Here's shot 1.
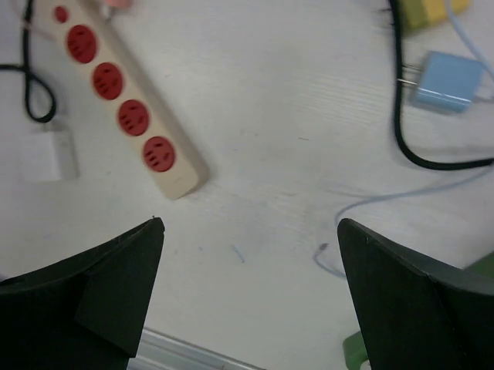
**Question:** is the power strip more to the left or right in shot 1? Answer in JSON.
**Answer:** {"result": "left"}

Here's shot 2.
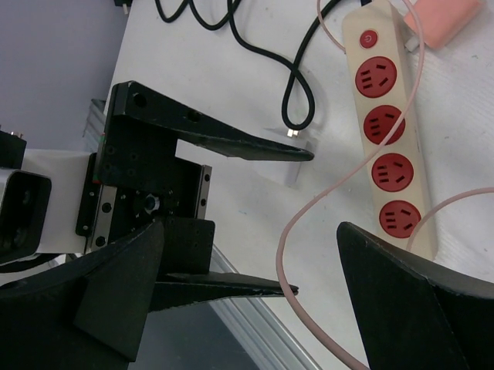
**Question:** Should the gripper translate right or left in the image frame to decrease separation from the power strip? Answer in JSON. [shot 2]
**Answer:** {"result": "right"}

